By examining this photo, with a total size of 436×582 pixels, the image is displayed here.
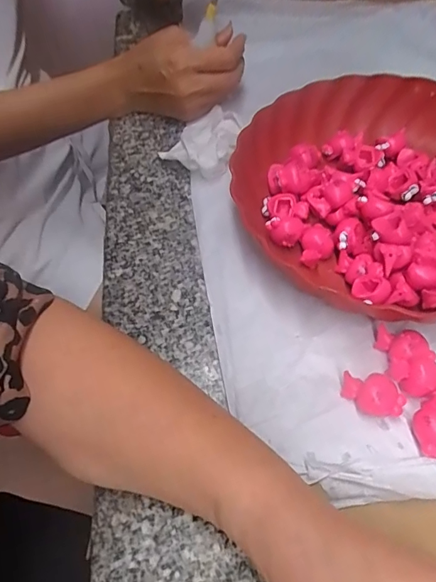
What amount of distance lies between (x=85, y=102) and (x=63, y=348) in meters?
0.275

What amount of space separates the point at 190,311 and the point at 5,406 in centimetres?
14.1

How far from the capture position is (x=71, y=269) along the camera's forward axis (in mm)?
578

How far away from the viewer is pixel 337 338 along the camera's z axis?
12.51 inches

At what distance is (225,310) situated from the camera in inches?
13.42

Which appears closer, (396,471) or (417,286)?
(396,471)

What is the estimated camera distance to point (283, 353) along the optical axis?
12.23 inches

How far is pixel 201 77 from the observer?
42.0cm

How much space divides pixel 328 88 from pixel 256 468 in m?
0.333

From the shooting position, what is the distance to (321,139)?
42.9 centimetres

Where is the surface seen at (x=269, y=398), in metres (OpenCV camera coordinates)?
(0.033, 0.068, 0.296)

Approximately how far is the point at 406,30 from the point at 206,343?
43.4 cm

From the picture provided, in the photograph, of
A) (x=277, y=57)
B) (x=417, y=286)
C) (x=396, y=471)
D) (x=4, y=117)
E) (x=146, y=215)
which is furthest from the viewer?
(x=277, y=57)

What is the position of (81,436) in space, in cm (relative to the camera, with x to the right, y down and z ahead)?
(-7.4, 7.9, 25.3)

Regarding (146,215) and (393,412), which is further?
(146,215)

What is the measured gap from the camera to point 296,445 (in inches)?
10.84

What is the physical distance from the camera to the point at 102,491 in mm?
279

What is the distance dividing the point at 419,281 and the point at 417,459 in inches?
4.41

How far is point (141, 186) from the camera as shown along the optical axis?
42.3 centimetres

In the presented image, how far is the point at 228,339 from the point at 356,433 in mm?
103

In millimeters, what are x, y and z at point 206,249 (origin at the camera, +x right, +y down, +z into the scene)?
(-9, -33, 376)

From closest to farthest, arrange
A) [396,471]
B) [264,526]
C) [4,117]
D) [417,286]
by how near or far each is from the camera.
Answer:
[264,526] < [396,471] < [417,286] < [4,117]

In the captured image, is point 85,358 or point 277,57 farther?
point 277,57
